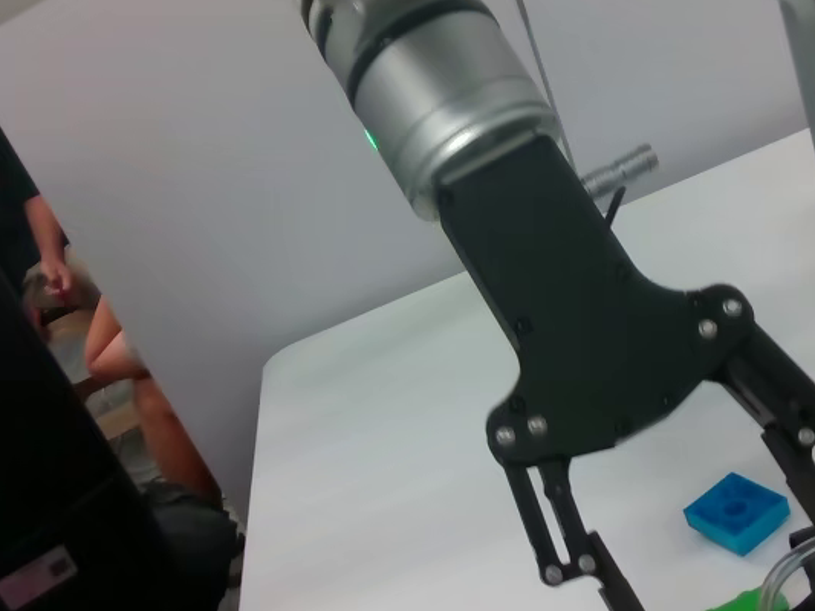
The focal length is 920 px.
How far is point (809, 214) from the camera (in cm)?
63.1
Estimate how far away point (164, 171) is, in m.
0.700
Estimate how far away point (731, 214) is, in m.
0.673
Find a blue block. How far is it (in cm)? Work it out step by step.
Pixel: (739, 512)
Opposite edges: (709, 537), (768, 490)
Size in the image = sqrt((768 - 709)^2 + (537 - 490)^2) = 75 px
Actual size ≈ 3.4 cm
Distance = focal length * actual size / size in the image = 920 * 3.4 / 75 = 41.7 cm
